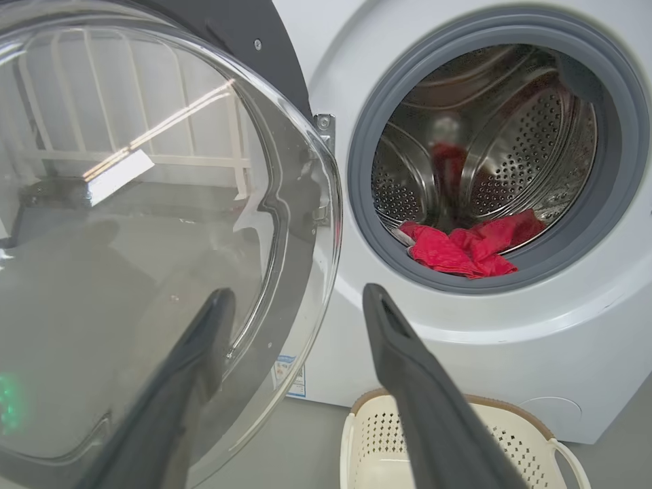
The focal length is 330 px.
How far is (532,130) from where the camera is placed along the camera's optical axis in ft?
2.20

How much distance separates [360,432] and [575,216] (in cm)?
41.4

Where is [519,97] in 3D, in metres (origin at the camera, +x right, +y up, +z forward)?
(0.370, 0.281, 0.639)

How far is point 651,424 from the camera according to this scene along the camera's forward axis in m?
0.61

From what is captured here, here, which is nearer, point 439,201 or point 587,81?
point 587,81

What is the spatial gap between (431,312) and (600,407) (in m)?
0.30

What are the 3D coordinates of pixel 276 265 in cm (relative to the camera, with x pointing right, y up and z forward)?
(-4.9, -2.2, 32.7)

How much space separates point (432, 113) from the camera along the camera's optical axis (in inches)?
26.56

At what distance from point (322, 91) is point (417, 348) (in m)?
0.36

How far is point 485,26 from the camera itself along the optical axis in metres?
0.32

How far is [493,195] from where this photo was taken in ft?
2.44

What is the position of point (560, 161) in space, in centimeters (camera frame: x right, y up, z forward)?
(47.2, 16.7, 67.8)

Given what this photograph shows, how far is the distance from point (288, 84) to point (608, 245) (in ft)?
1.39

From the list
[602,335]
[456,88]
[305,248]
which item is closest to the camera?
[305,248]

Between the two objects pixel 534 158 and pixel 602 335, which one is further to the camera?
pixel 534 158

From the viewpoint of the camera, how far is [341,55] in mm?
352

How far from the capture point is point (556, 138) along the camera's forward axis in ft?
2.20

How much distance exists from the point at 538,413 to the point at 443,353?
19.6 cm

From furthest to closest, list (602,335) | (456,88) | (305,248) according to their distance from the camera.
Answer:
(456,88) > (602,335) > (305,248)

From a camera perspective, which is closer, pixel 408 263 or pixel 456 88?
pixel 408 263

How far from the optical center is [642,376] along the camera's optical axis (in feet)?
1.56

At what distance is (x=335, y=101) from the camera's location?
379 mm

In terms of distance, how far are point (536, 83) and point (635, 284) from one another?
406 mm
